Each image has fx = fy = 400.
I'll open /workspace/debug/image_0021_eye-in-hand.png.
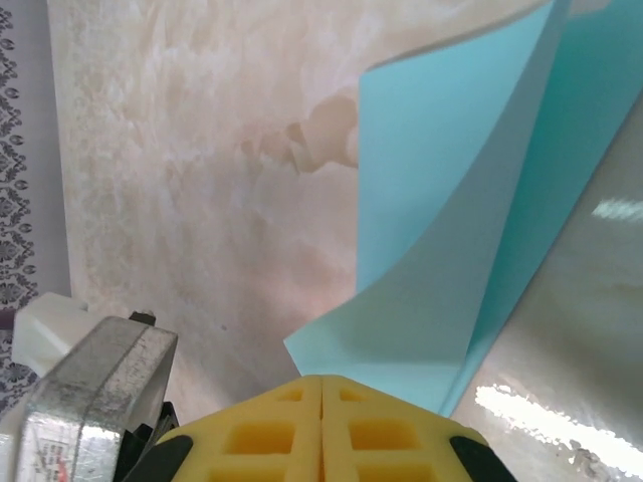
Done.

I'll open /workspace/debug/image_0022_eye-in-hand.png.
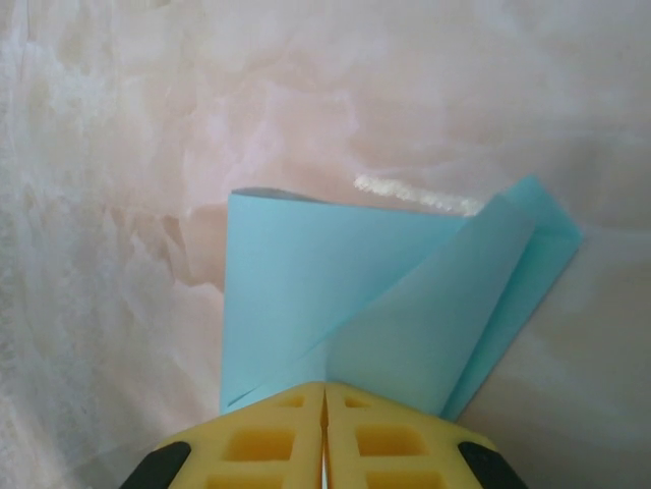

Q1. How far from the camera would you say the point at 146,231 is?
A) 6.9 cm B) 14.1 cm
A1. B)

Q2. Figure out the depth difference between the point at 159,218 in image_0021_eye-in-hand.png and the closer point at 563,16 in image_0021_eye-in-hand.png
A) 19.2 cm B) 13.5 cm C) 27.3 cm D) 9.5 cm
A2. A)

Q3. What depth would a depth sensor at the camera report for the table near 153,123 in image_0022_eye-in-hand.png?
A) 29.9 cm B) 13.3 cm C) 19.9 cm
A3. B)

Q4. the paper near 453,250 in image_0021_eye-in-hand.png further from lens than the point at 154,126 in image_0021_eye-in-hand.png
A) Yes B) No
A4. B)

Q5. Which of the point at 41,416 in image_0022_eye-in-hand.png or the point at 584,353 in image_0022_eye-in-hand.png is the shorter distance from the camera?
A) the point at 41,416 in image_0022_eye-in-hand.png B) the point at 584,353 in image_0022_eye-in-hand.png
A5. B)

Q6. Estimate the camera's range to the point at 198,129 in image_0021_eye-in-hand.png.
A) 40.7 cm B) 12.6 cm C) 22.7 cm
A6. C)

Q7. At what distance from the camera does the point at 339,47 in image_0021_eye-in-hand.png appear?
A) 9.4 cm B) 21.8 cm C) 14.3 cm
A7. C)

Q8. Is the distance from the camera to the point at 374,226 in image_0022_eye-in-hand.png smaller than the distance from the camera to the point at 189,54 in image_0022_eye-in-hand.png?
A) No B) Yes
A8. B)

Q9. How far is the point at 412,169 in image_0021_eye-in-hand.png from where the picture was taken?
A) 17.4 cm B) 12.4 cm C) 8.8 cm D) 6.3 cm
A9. B)

